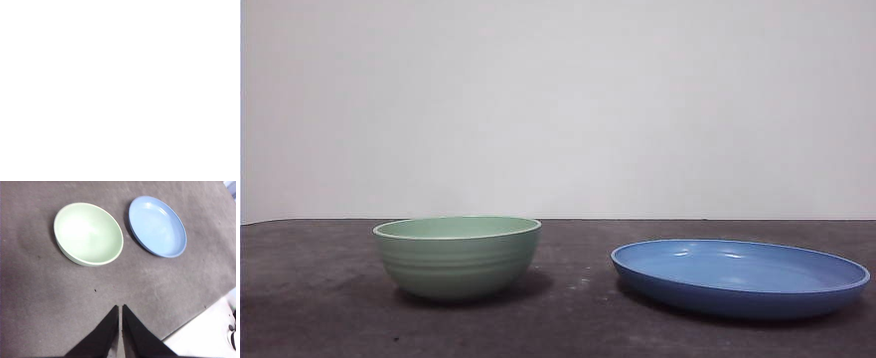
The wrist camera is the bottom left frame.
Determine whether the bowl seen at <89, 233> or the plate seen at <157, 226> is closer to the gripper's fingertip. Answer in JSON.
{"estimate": "bowl"}
